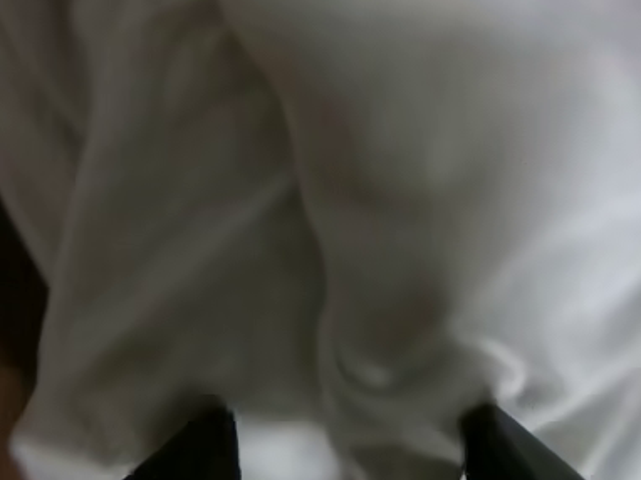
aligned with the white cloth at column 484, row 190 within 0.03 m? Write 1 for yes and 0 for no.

0

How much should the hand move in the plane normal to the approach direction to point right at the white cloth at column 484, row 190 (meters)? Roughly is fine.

right 0.03 / up 0.03

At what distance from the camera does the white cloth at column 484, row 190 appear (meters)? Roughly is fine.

0.12

